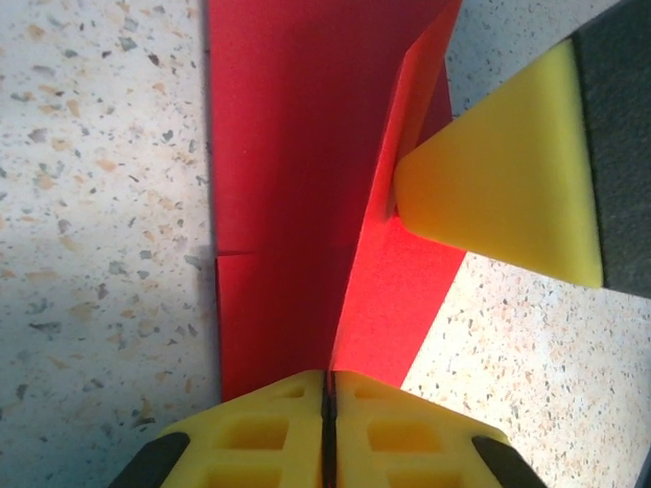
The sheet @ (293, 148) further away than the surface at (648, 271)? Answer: yes
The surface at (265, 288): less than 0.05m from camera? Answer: no
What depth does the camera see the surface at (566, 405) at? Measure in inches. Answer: 7.4in
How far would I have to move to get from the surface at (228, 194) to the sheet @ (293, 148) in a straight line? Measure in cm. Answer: 2.3cm
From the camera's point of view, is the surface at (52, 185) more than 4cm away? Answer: yes
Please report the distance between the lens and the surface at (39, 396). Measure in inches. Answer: 2.7in
